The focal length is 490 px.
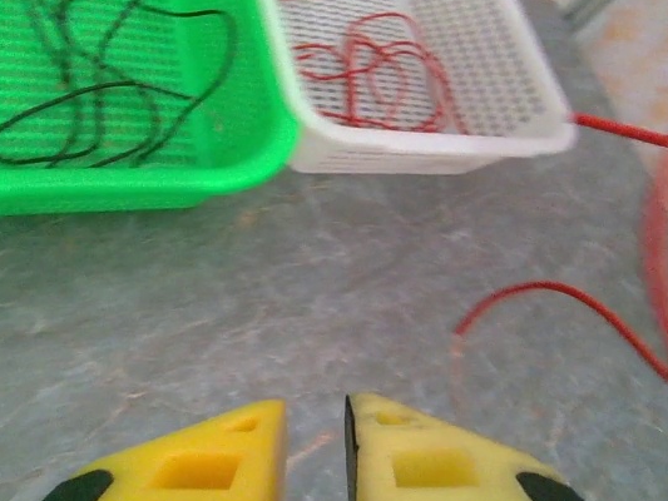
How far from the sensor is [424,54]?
53.0 centimetres

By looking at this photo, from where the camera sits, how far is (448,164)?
441 mm

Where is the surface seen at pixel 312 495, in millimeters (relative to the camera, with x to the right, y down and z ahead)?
(-14, 157, 317)

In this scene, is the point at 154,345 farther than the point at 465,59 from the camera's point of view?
No

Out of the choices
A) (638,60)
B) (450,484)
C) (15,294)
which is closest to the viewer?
(450,484)

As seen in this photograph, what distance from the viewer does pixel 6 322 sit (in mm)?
280

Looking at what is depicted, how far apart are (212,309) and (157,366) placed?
0.052 meters

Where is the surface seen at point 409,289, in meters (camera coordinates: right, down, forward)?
(0.062, 0.033, 0.414)

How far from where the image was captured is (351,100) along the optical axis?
1.504ft

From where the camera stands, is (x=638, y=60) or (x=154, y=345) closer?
(x=154, y=345)

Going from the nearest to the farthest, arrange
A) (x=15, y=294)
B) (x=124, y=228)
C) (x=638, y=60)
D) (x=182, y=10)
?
(x=15, y=294) < (x=124, y=228) < (x=182, y=10) < (x=638, y=60)

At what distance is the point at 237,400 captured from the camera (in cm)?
32.0

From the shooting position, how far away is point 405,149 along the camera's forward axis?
12.84 inches

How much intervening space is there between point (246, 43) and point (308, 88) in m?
0.115

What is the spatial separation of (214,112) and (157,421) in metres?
0.224

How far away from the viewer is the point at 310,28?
48.1cm

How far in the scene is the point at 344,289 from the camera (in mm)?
388

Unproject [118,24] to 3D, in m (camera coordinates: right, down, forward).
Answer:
(-0.176, -0.185, 0.387)

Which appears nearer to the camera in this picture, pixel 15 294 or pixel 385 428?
pixel 385 428

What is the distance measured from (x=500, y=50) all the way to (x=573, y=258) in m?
0.223

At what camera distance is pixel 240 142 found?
33.8cm

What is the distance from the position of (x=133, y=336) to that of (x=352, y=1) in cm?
41.9

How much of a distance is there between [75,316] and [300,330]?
14.9 centimetres
